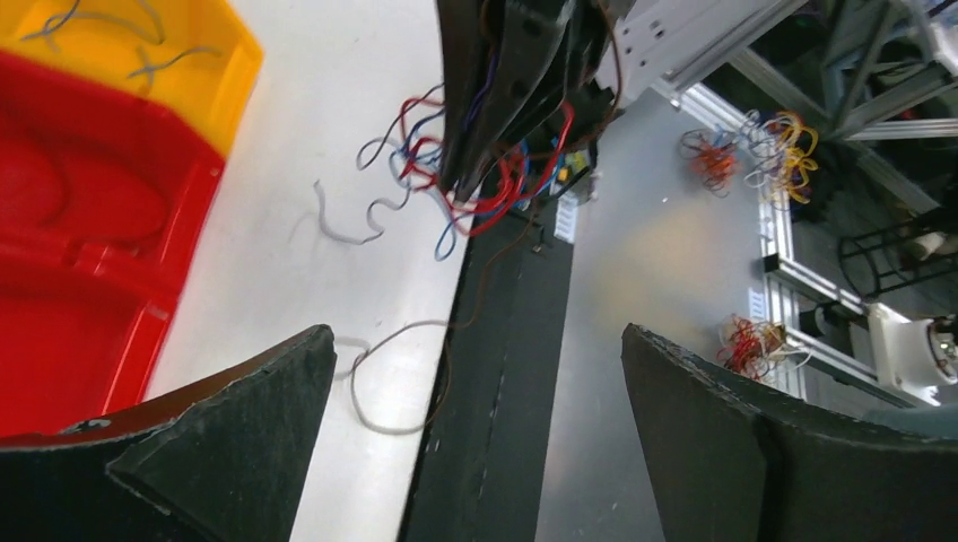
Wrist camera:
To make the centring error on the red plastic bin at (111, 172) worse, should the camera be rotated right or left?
right
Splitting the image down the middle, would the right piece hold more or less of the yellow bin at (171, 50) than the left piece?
less
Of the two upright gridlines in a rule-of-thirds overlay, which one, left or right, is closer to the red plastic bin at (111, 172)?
left
